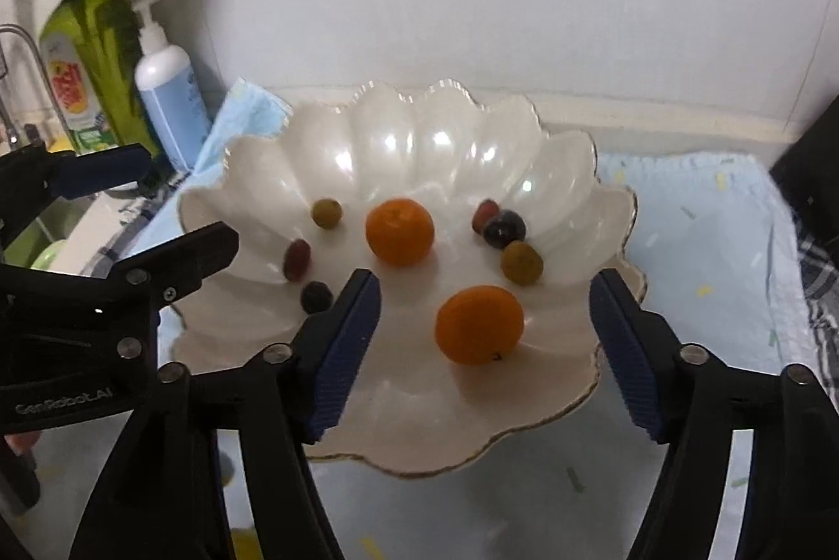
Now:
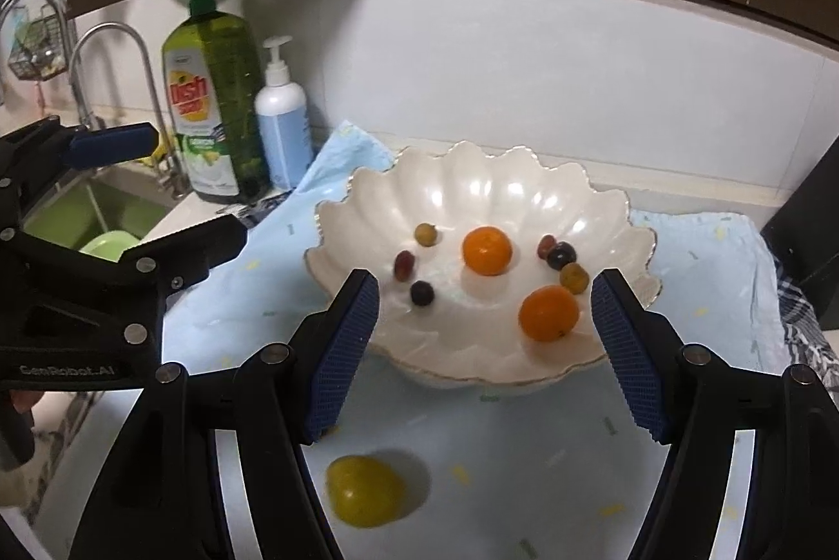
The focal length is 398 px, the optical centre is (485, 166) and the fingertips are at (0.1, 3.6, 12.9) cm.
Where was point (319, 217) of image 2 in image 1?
[181, 209]
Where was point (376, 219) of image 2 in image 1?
[263, 199]
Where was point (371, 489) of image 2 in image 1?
out of view
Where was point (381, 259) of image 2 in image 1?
[268, 253]
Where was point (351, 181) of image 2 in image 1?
[228, 156]
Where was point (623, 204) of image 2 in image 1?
[587, 152]
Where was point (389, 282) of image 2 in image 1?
[276, 286]
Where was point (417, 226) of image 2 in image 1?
[316, 204]
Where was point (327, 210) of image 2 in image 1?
[191, 199]
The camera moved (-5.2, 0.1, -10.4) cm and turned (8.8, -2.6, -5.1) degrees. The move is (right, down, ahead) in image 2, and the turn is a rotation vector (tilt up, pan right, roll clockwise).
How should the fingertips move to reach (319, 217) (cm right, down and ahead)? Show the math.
Match in image 1: (181, 209)
Lens distortion: too large to triangulate
Depth by eye ~ 30.7 cm
Right of the camera ~ -13.7 cm
Down from the camera ~ 4.2 cm
From the fingertips = (right, down, depth) - fingertips = (-13.7, 4.2, 30.7) - (0.1, 3.6, 12.9) = (-13.8, 0.6, 17.8) cm
Between the fingers? no
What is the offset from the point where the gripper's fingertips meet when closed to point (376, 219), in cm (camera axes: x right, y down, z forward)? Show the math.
Match in image 1: (263, 199)
Lens distortion: too large to triangulate
Depth by eye ~ 37.0 cm
Right of the camera ~ -10.5 cm
Down from the camera ~ 5.1 cm
From the fingertips = (right, down, depth) - fingertips = (-10.5, 5.1, 37.0) - (0.1, 3.6, 12.9) = (-10.6, 1.5, 24.1) cm
Between the fingers? no
